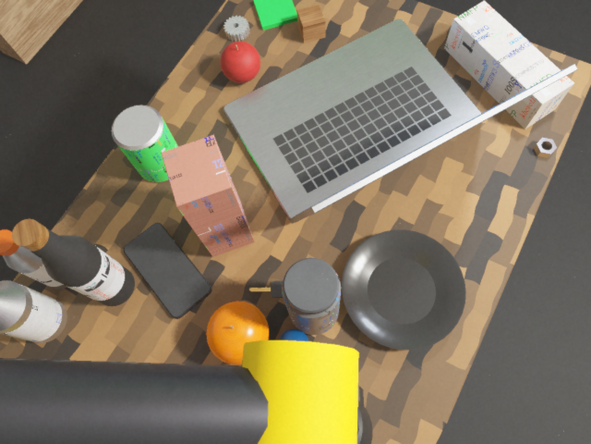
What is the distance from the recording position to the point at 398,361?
0.669m

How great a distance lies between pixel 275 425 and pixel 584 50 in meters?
1.786

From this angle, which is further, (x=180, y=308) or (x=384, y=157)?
(x=384, y=157)

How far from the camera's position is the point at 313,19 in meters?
0.838

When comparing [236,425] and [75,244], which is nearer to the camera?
[236,425]

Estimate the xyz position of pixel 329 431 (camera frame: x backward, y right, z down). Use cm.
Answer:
(-30.5, 2.1, 12.9)

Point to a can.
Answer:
(143,141)

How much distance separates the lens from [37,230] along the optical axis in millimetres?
516

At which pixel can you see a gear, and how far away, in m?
(236, 28), 0.871 m

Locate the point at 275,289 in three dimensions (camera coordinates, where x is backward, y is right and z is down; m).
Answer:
(-0.710, -0.028, 0.097)

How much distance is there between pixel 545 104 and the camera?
72.9cm

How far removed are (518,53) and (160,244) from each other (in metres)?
0.613

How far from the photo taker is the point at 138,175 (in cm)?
79.6

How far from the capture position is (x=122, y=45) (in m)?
1.761

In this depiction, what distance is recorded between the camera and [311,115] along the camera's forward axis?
803 millimetres

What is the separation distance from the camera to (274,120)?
2.635 feet

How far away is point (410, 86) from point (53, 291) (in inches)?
25.15

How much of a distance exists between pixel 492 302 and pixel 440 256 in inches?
3.70

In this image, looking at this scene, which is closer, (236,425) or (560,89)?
(236,425)
